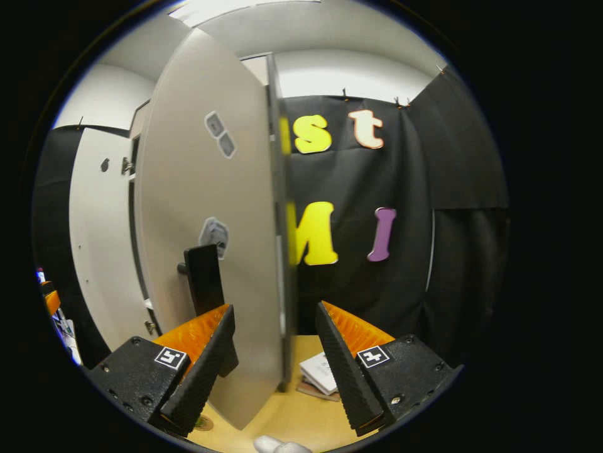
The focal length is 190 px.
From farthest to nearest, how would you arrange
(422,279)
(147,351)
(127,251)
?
(422,279) > (127,251) > (147,351)

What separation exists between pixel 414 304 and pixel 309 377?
0.755 meters

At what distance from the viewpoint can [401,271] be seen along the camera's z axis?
83.2 centimetres

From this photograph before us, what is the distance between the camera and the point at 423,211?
80.4cm

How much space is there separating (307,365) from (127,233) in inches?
27.42

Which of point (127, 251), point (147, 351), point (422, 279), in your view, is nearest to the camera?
point (147, 351)

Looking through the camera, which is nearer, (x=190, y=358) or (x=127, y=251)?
(x=190, y=358)

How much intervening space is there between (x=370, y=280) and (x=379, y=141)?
0.798 metres

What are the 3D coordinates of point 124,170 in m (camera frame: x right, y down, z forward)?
(-0.519, -0.218, 0.346)

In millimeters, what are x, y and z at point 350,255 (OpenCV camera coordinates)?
(230, 145, 856)

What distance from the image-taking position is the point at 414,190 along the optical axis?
0.813 meters

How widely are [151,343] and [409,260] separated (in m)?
1.002

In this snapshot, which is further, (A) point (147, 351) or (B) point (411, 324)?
(B) point (411, 324)

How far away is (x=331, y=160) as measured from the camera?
0.857 meters

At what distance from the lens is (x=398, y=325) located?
0.831 m

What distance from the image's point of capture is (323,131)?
2.802 ft

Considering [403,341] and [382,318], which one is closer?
[403,341]

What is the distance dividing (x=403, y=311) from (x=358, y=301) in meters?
0.311

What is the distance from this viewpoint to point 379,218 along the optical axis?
0.840 m

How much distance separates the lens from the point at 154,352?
0.153 ft

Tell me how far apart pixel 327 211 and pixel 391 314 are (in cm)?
72.0

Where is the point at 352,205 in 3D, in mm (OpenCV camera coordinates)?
(236, -112, 851)

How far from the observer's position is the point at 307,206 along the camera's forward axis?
87.4 centimetres
